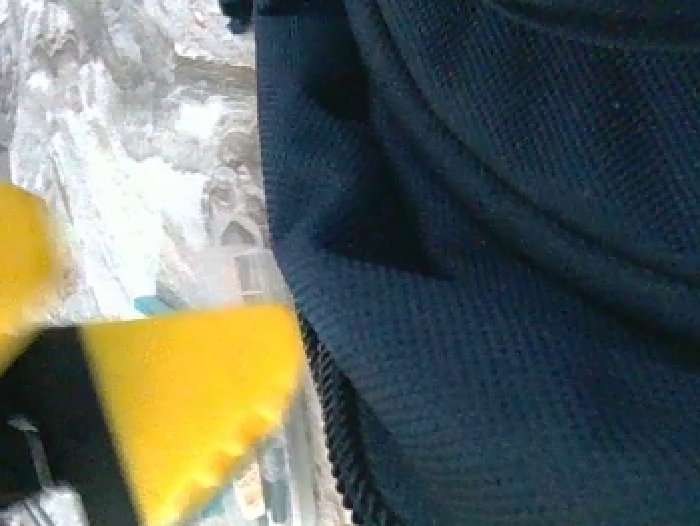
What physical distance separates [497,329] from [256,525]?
9.58 inches

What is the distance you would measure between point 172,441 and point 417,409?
0.121 meters

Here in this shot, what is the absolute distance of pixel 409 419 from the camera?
0.232 ft

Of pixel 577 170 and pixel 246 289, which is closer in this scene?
pixel 577 170

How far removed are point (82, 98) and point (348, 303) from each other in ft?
1.240

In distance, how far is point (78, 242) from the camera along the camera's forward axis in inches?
17.96

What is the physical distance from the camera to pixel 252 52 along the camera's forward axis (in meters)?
0.276

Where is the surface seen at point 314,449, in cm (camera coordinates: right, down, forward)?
(-1.3, 6.6, 27.4)

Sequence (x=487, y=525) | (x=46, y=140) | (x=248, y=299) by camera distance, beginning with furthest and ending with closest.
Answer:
(x=46, y=140), (x=248, y=299), (x=487, y=525)

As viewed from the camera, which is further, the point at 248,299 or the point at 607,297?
the point at 248,299

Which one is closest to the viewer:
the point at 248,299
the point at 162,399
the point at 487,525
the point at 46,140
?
the point at 487,525

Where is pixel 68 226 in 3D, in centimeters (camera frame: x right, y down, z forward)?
(-16.6, -2.2, 46.6)

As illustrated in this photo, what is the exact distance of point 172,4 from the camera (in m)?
0.321

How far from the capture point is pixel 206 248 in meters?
0.323

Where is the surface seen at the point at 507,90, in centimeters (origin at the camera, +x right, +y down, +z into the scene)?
(1.7, -1.9, 8.4)

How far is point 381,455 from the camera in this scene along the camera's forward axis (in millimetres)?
76

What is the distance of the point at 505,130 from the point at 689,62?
0.019m

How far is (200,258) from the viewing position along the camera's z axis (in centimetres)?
32.9

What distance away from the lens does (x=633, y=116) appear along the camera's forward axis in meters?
0.076

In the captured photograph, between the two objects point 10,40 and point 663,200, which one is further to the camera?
point 10,40

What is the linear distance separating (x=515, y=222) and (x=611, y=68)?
0.71 inches

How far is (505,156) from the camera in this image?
0.271ft

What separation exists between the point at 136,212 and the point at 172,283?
1.87 inches
